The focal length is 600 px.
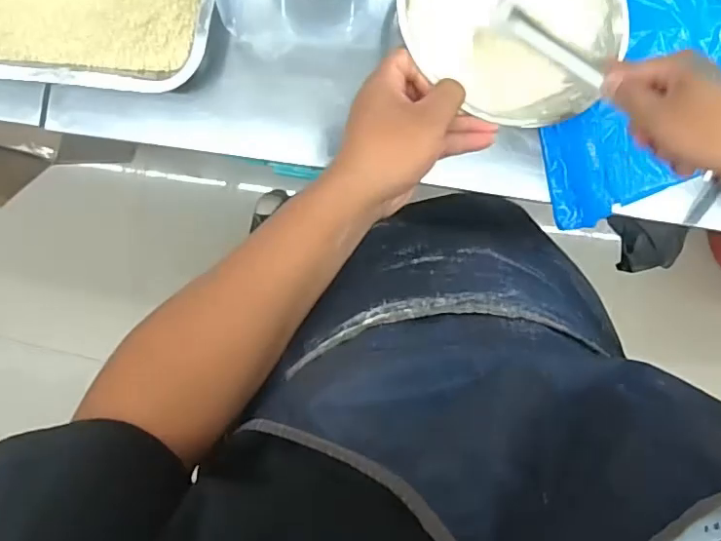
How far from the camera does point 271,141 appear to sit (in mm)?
545

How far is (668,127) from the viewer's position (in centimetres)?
33.2

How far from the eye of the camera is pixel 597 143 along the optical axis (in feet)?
1.678

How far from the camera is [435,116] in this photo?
0.406m

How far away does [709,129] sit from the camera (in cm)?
30.7

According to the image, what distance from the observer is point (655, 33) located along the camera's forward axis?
49.8 cm

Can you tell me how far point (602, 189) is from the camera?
0.520 m
